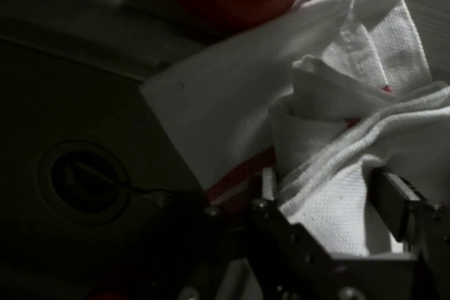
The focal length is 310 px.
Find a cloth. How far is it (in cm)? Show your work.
Pixel: (210, 97)
Opposite edges: (179, 152), (408, 14)
Span in pixels = √((408 − 179)² + (152 − 14)²) = 267 px
Actual span ≈ 14.5 cm
Depth = focal length × actual span ÷ span in pixels = 310 × 14.5 ÷ 267 = 16.8 cm
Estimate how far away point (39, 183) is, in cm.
39.0
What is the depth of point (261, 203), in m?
0.125
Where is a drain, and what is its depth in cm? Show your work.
Pixel: (82, 177)
Opposite edges: (38, 171), (128, 193)
Span in pixels = √((128 − 38)² + (193 − 171)²) = 93 px
Actual span ≈ 11.4 cm
Depth = focal length × actual span ÷ span in pixels = 310 × 11.4 ÷ 93 = 38.0 cm
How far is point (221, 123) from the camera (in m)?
0.172
